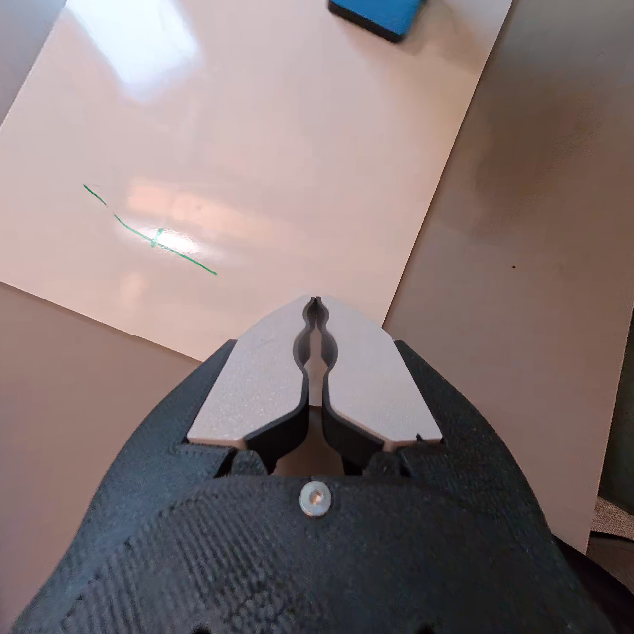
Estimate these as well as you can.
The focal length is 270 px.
1. Work out how far the blue eraser located at column 377, row 15 is from the camera's viewpoint. (Unit: millimetres) Just the number.
147
2. Estimate how far pixel column 481, row 272 lies from the blue eraser located at column 377, row 15 in the physical scene. (Unit: millimetres) Just the number.
155
3. dist pixel column 310, row 85 to pixel column 460, row 188, in millimetres? Just the number.
106
4. How far away does pixel column 39, row 337 sit from the point where this was shot, in millimetres? Just the number.
140
5. Depth reading at pixel column 460, row 188, in millimetres? Just the number.
157
6. distance from pixel column 39, row 337 to pixel column 530, row 461, in millimetres? Just the number.
277
7. Pixel column 530, row 461 — depth, in millimetres? Just the number.
151
